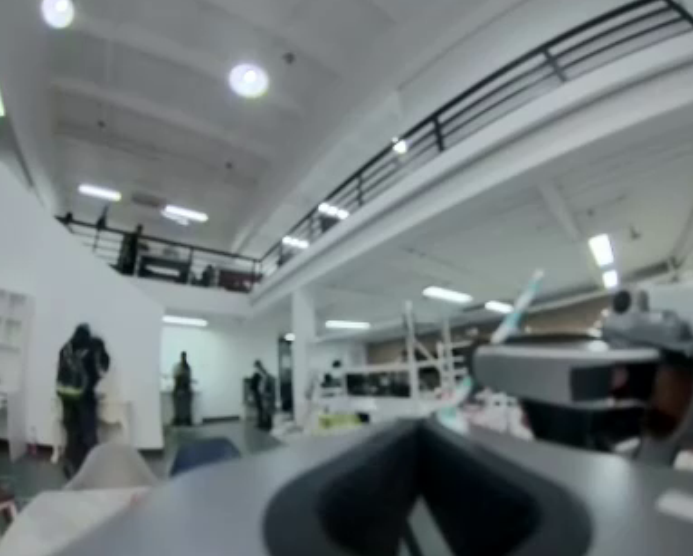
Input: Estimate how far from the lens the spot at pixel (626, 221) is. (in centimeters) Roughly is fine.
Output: Around 221 cm
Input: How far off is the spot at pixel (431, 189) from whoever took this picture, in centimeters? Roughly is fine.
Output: Around 227 cm
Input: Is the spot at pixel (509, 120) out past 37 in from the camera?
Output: Yes
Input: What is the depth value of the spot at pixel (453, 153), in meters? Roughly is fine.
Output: Around 2.06 m
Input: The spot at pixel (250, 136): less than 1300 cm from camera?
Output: Yes
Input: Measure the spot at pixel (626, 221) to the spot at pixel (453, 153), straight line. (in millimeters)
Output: Around 2538 mm
